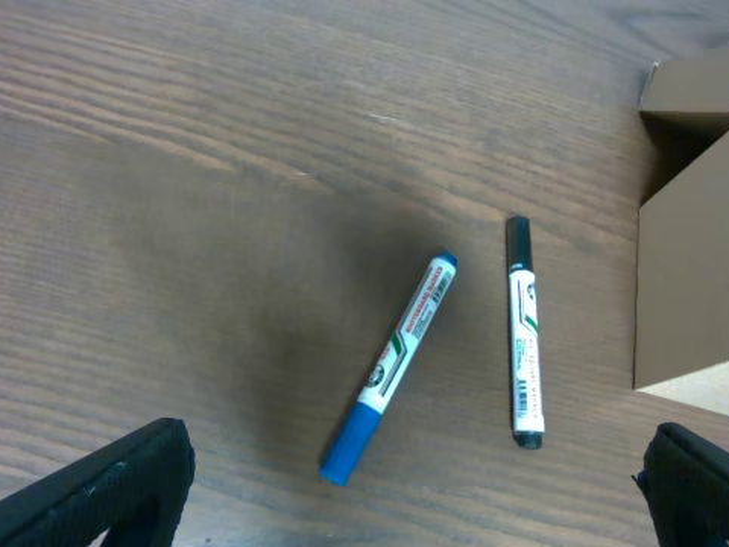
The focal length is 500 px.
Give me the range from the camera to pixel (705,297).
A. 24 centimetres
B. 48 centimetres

A.

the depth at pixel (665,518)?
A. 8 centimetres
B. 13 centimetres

A.

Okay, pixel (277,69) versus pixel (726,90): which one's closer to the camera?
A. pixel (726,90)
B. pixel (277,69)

A.

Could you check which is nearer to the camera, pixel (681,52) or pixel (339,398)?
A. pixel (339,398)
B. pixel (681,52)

A.

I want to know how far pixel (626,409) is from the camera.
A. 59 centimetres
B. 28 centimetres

B.

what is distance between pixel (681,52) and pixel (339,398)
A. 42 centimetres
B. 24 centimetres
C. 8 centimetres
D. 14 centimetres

A.

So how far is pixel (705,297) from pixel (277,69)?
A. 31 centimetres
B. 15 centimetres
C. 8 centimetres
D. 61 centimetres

A.

